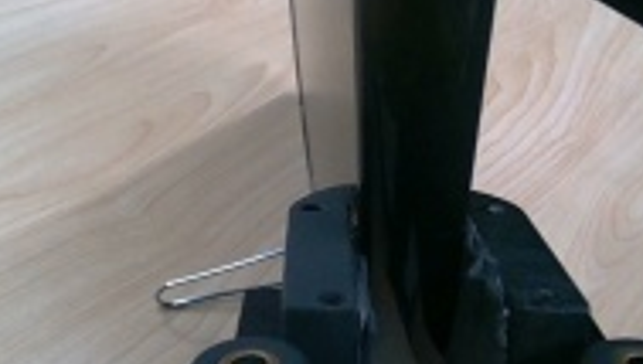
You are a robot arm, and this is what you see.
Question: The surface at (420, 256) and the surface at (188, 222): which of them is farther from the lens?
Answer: the surface at (188, 222)

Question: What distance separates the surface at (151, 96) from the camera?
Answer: 15.9 inches

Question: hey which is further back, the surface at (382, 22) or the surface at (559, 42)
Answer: the surface at (559, 42)

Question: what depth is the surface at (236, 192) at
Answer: 14.5 inches

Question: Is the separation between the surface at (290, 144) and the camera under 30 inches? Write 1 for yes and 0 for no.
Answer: 1

